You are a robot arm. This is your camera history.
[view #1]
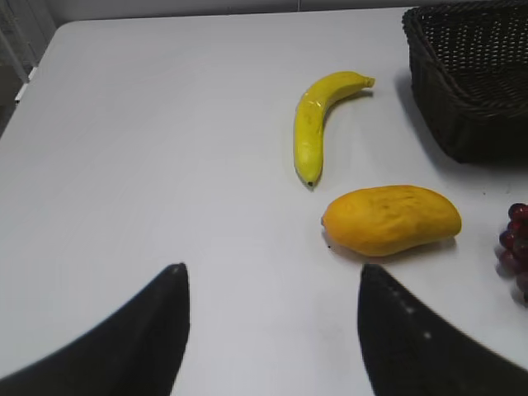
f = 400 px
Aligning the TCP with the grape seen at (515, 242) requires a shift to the right.
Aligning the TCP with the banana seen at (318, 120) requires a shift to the right.
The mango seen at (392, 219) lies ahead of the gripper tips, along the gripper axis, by 19 cm.
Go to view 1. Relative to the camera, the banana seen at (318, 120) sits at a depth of 43 cm.
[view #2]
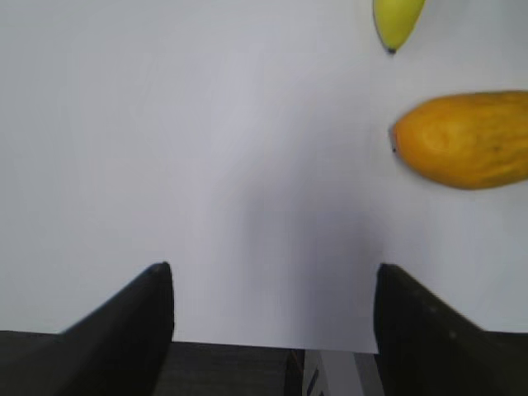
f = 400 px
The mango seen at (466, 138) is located 17 cm from the end effector's fingertips.
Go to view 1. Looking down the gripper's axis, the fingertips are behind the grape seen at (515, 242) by 18 cm.
